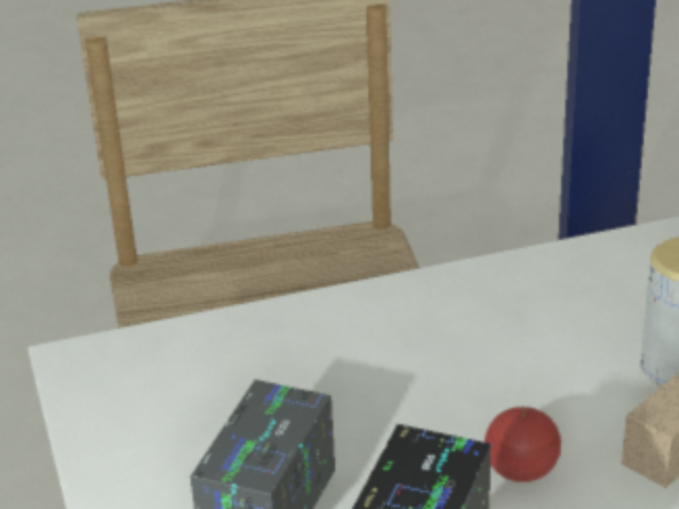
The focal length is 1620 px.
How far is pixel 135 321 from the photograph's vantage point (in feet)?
7.455

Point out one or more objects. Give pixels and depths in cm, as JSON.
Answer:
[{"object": "box", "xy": [673, 427], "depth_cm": 127.4}]

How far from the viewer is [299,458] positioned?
48.62 inches

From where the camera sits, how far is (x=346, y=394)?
141.0cm

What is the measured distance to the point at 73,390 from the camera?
1.429 m

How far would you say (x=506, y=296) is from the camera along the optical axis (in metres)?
1.519

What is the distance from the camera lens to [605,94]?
251.1cm
